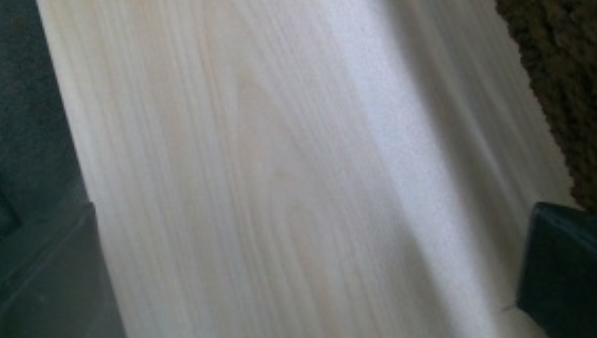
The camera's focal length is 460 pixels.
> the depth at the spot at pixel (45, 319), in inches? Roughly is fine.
About 3 inches.
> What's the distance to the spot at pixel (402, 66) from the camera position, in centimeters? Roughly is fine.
Roughly 17 centimeters.
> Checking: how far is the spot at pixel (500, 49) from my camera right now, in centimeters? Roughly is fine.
The depth is 16 centimeters.
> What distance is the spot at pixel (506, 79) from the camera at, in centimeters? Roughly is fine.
It's roughly 16 centimeters from the lens.
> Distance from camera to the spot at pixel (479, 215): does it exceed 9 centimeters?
yes
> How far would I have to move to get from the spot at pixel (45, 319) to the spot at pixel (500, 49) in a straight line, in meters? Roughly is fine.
The distance is about 0.16 meters.
